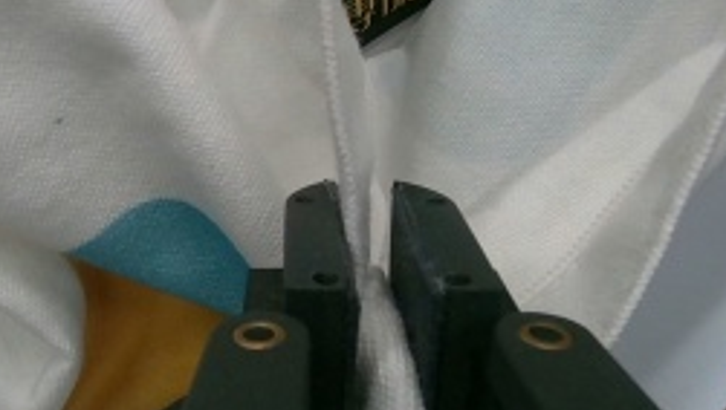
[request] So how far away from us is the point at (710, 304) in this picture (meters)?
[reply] Around 0.16m
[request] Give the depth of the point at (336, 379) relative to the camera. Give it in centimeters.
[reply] Around 8cm
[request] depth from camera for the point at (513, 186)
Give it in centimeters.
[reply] Around 16cm
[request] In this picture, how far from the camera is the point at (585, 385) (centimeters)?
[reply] Around 7cm
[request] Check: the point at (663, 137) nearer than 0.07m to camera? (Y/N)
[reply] N
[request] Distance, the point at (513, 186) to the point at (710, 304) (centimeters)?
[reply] Around 5cm
